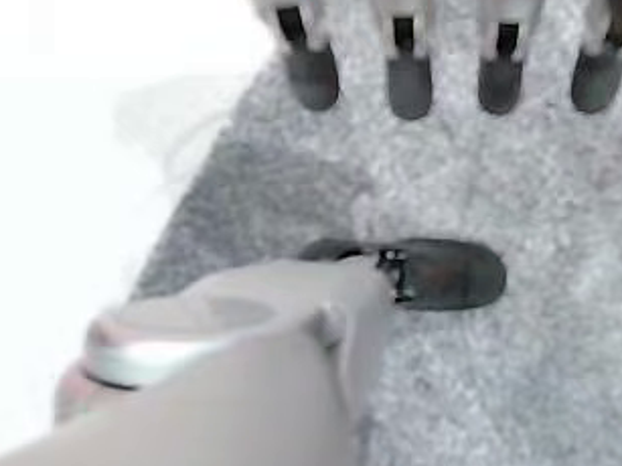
What's the z-distance of the surface at (207, 262) from the camera, in centimetres? Number only.
=> 65.1
Based on this photo, what's the distance between the surface at (173, 86) and the surface at (331, 209), in centimetres? Number only.
=> 18.7
I want to know how far the surface at (618, 146) is from the camera. In centimetres, please. Number only.
=> 60.1
Quick one: depth of the surface at (331, 209), in centimetres? Number only.
=> 64.1
So how far away from us is the surface at (596, 280) in this picture, in centimetres? Number only.
=> 60.2
Distance from camera to the surface at (359, 73): does it exceed 100 cm? Reply YES or NO.
=> NO.
